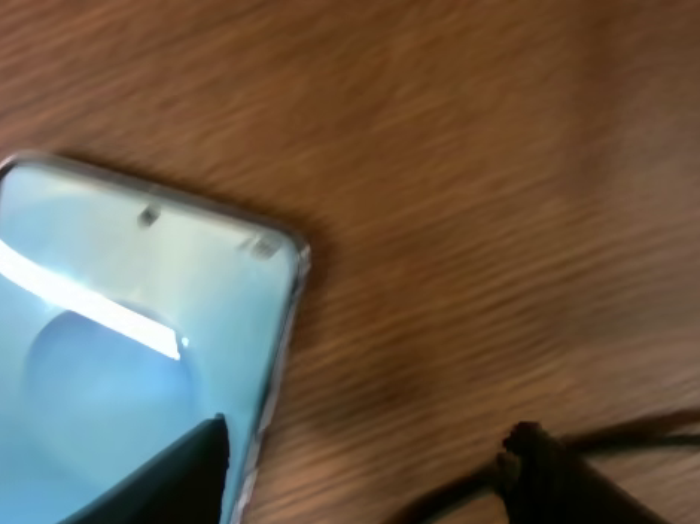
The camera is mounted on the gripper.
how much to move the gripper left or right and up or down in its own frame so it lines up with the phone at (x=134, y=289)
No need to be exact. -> left: 5 cm / up: 2 cm
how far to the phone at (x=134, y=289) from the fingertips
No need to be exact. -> 6 cm
